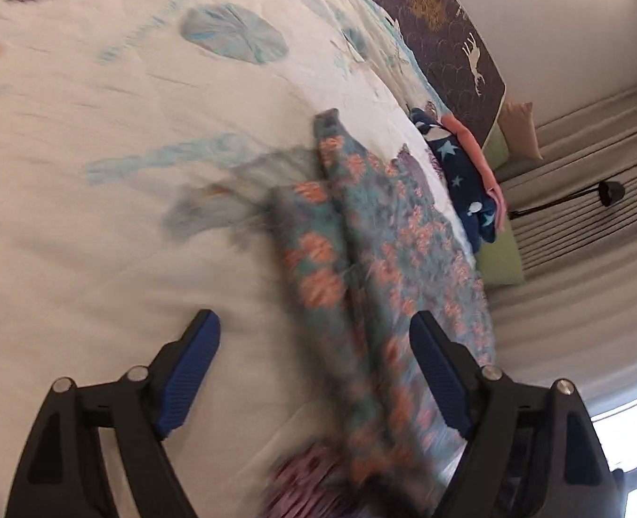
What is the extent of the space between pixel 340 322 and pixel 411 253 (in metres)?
0.140

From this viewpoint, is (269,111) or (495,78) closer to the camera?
(269,111)

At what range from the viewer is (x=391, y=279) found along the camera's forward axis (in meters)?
0.191

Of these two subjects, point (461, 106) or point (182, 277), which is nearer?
point (182, 277)

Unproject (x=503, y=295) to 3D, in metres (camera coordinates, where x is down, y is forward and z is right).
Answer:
(0.204, 1.284, 0.961)

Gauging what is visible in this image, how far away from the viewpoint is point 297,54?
0.234 metres

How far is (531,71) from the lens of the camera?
985 mm

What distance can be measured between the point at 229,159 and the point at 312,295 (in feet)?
0.275

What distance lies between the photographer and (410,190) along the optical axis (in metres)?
0.300

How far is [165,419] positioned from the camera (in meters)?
0.064

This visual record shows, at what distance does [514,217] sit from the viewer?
1341 millimetres

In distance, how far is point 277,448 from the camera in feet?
0.348

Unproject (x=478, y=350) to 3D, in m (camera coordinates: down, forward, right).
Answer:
(0.132, 0.348, 0.224)

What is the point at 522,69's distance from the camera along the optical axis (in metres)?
0.987

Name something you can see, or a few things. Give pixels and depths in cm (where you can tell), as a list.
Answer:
- garment (374, 272)
- shell-print bedspread (91, 249): 9.1 cm

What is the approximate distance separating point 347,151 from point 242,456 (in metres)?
0.207

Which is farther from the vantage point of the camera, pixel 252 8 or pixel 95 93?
pixel 252 8

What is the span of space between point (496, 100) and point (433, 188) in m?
1.156
